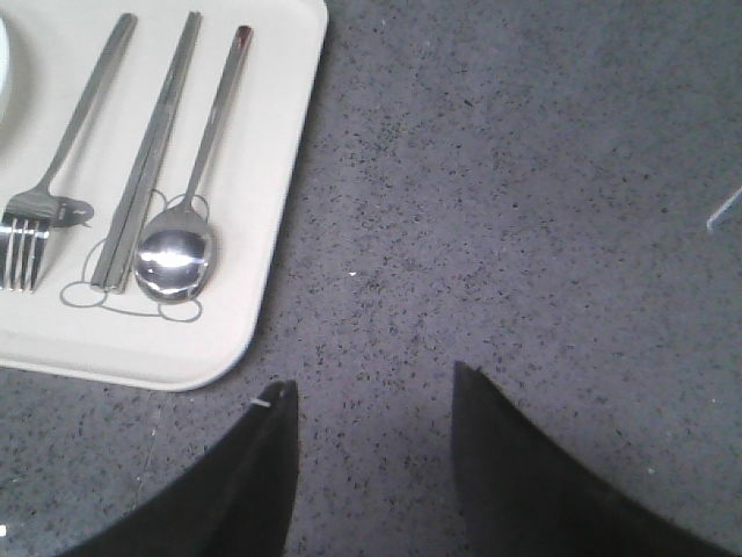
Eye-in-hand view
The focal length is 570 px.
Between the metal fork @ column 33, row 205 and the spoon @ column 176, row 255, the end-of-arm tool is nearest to the spoon.
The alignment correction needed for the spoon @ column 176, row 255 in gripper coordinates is 0.099 metres left and 0.025 metres down.
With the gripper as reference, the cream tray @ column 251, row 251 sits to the left.
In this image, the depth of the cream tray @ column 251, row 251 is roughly 0.294 metres.
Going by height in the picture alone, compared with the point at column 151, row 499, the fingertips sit higher.
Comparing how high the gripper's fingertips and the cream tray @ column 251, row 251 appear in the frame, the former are lower.
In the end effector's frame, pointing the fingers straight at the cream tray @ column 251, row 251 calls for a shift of 0.064 metres left and 0.025 metres down.
